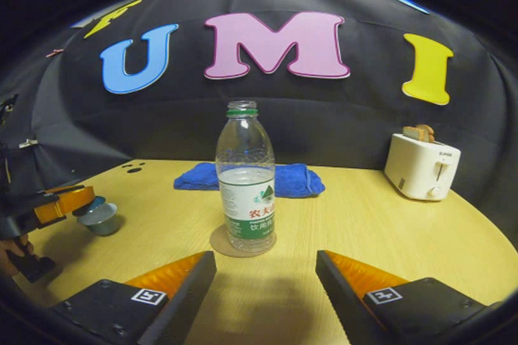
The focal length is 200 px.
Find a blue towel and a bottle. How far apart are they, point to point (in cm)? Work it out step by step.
Blue towel: pixel (299, 184), depth ≈ 45.5 cm
Bottle: pixel (246, 162), depth ≈ 19.4 cm
Difference across the image ≈ 10.0 cm
Depth difference = 45.5 - 19.4 = 26.1 cm
Total distance = √(difference across the image² + depth difference²) = √(10.0² + 26.1²) = 28.0 cm
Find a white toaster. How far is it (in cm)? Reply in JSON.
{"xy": [423, 162], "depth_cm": 32.9}
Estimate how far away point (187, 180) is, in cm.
45.5
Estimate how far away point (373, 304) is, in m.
0.065
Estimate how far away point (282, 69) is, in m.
0.438
